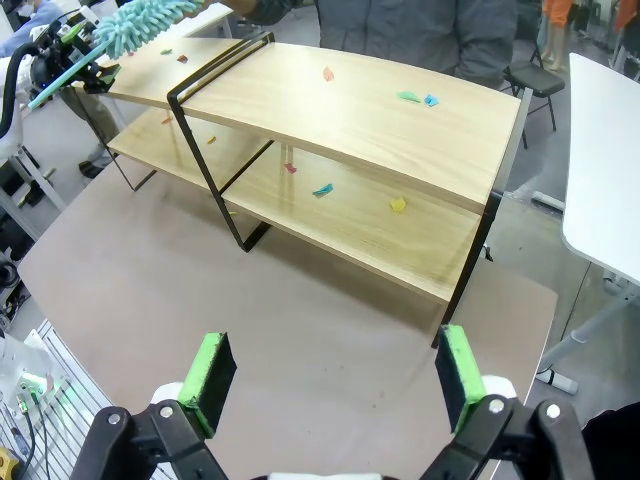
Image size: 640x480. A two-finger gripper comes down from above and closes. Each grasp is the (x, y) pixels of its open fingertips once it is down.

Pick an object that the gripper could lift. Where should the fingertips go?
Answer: [[492, 155], [522, 167]]

